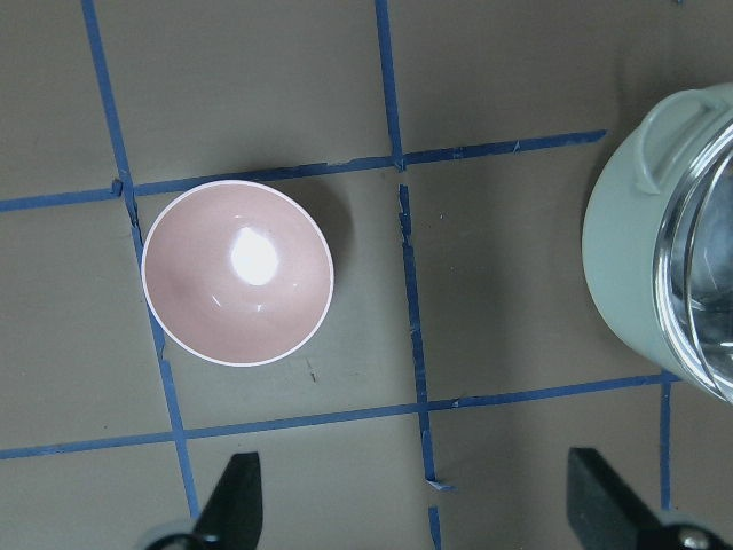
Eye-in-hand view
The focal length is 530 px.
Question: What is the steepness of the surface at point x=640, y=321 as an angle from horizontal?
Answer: 88 deg

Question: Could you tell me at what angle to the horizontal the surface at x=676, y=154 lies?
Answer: 63 deg

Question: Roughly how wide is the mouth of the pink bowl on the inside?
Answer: 13.9 centimetres

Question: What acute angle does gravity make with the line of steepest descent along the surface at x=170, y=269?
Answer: 22 deg

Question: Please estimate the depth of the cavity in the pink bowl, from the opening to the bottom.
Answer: 6.3 centimetres

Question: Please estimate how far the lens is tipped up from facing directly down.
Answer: 12 deg

